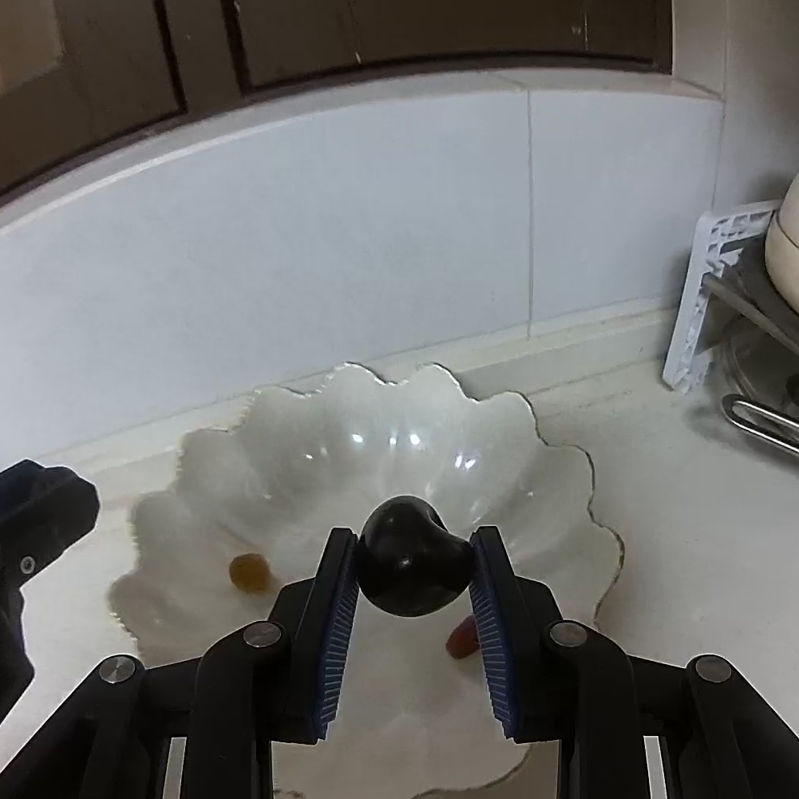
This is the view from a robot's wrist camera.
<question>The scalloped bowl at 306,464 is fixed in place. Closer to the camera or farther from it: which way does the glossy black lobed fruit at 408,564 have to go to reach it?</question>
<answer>farther</answer>
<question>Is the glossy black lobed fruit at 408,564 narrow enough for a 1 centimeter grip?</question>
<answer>nope</answer>
